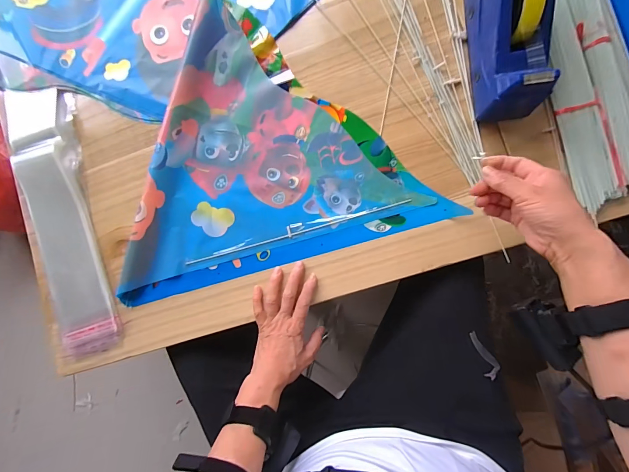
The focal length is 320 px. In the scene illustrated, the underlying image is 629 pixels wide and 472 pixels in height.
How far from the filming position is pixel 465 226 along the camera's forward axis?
1.552 ft

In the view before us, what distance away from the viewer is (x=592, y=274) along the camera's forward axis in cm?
30.4

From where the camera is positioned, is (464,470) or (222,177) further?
(222,177)

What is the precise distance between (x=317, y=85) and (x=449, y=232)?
299mm

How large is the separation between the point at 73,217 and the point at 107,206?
5.7cm

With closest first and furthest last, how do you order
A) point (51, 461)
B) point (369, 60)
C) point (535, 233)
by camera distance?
1. point (535, 233)
2. point (369, 60)
3. point (51, 461)

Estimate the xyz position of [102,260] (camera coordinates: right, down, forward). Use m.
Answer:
(-0.357, 0.041, 0.530)

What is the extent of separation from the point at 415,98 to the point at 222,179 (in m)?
0.319

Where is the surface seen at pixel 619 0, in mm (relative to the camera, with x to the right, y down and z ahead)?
(417, -323, 468)

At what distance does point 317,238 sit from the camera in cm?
49.6

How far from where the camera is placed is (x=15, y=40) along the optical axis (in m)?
0.562

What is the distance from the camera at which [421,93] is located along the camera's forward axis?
0.491 meters

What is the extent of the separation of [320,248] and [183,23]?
424 millimetres

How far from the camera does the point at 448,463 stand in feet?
1.239

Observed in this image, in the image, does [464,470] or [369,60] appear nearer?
[464,470]

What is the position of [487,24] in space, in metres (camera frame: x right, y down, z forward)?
(0.222, -0.271, 0.432)

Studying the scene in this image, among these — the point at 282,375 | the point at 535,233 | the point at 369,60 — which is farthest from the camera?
the point at 369,60

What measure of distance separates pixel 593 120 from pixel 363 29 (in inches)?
13.45

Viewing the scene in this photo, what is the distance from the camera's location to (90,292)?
1.697ft

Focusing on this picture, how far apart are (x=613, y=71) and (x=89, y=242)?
31.82 inches

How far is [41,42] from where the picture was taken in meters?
0.535

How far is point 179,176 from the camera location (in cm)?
51.6
